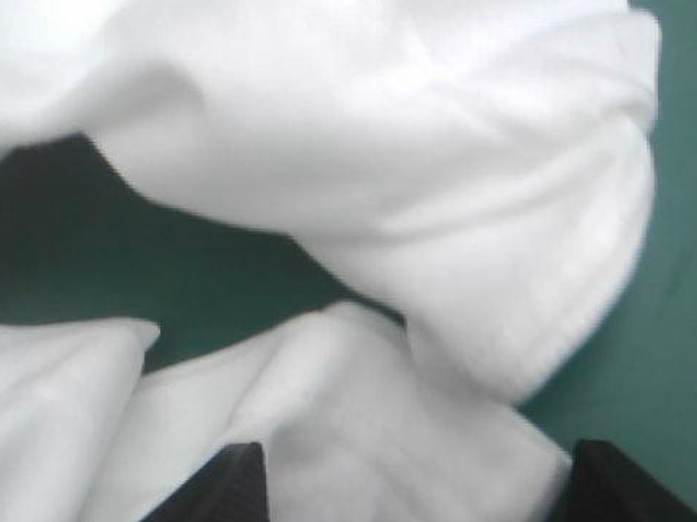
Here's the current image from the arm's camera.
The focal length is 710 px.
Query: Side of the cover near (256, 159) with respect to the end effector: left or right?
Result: left
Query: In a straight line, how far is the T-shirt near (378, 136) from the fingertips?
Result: approx. 60 millimeters
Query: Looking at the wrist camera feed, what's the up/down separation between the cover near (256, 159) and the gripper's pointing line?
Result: up by 56 millimeters
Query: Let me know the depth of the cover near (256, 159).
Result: approx. 106 millimeters
